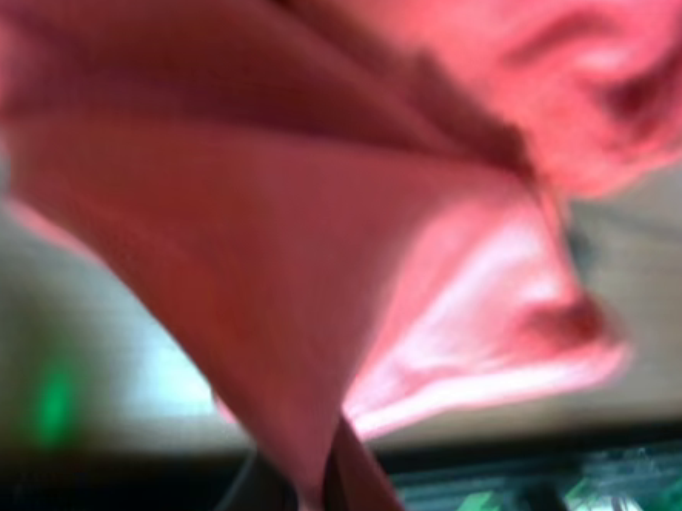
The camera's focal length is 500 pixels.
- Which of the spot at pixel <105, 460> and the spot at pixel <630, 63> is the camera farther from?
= spot at pixel <105, 460>
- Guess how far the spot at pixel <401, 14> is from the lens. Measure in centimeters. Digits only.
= 11.4
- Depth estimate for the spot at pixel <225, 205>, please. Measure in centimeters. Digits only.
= 11.6
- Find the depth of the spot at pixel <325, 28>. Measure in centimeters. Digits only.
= 11.3
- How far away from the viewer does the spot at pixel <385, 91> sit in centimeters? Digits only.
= 12.5
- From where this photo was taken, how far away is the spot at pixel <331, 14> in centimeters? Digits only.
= 11.1
